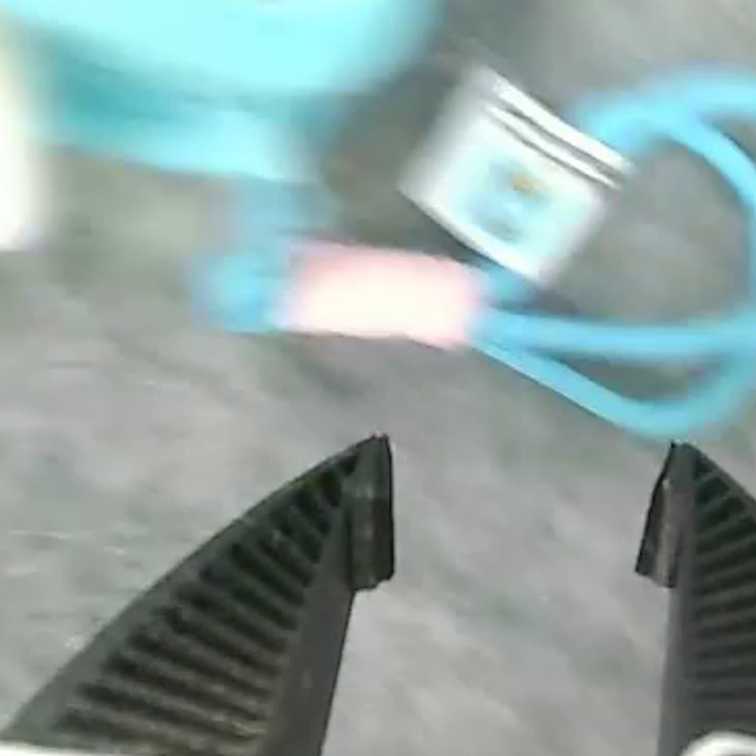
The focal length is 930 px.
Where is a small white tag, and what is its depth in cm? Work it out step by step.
Position in the image: (508, 177)
Edge pixels: (437, 130), (592, 231)
Span in the image = sqrt((592 - 437)**2 + (231 - 130)**2) = 185 px
Physical span ~ 3.6 cm
Distance from the camera = focal length * physical span / span in the image = 930 * 3.6 / 185 = 18.1 cm
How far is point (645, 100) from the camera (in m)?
0.181
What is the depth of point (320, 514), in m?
0.121
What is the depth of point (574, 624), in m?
0.193
